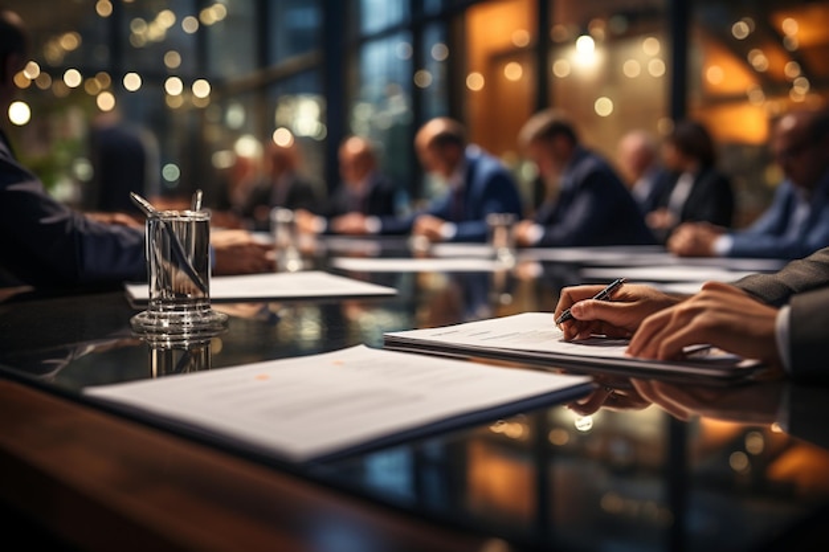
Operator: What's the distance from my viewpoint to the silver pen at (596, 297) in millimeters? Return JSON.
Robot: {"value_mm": 1122}
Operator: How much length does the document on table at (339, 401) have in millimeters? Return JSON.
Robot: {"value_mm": 335}
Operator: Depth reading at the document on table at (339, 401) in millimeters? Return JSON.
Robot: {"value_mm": 865}
